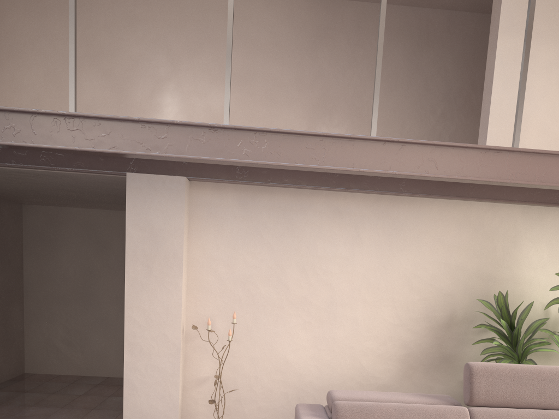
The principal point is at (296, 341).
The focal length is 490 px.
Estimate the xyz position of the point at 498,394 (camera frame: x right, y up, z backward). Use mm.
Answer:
(1197, -312, -2934)

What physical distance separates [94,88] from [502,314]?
4611mm

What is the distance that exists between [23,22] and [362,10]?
346 centimetres

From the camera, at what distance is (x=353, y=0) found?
5139mm

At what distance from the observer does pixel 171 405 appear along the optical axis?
11.8 feet

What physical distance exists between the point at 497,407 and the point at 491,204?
64.4 inches

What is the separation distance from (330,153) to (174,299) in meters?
1.46

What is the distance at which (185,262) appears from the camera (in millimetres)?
3560

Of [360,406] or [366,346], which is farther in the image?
[366,346]

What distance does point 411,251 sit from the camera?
12.3 feet

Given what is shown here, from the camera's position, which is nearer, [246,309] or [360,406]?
[360,406]

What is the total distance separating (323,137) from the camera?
2.90 m

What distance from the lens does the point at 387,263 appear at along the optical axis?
3736 mm

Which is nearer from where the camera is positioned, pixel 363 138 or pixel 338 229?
pixel 363 138

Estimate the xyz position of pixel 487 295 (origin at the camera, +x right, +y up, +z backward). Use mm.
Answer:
(1471, 356, -3812)

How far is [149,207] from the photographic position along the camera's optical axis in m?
3.41

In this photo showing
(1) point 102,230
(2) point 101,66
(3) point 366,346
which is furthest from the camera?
(1) point 102,230

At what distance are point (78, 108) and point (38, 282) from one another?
6.79 feet

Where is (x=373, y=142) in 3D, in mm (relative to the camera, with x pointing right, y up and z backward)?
(454, 1180, -2924)

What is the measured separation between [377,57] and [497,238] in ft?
5.35

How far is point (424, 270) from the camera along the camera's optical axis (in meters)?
3.76

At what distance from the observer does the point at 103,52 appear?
5.09m

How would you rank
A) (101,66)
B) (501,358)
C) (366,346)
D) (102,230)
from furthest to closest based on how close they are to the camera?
(102,230)
(101,66)
(366,346)
(501,358)
